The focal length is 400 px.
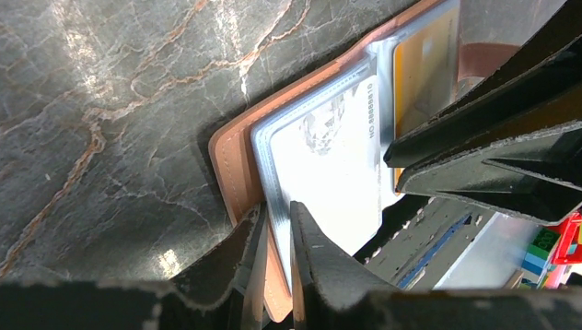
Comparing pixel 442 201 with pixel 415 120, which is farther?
pixel 442 201

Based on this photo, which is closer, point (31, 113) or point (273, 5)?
point (31, 113)

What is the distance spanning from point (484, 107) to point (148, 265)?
5.90 inches

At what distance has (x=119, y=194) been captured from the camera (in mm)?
109

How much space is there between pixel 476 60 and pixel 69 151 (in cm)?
21.3

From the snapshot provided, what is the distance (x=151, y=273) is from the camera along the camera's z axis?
0.418 feet

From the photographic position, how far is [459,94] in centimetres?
25.0

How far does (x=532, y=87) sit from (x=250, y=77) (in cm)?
12.4

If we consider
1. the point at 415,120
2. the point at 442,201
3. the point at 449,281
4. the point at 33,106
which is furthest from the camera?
the point at 449,281

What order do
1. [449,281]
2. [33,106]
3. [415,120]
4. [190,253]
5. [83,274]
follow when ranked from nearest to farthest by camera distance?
[33,106] < [83,274] < [190,253] < [415,120] < [449,281]

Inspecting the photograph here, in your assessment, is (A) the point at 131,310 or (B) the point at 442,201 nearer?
(A) the point at 131,310

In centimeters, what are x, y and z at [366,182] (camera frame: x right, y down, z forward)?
(3.4, 0.8, 18.4)

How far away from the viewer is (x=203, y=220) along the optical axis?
13.5 cm

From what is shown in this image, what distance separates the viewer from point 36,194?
94 mm

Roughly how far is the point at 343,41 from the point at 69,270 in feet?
0.395

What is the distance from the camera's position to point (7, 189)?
0.291 feet

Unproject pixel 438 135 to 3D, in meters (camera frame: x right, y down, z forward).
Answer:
(0.067, -0.013, 0.181)

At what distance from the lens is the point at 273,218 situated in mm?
149

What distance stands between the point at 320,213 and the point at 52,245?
99 mm

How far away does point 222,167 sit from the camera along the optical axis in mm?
129

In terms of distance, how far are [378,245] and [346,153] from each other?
0.108 meters

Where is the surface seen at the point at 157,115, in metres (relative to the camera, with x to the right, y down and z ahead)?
(-0.037, -0.014, 0.109)

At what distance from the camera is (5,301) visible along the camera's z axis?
0.032 metres
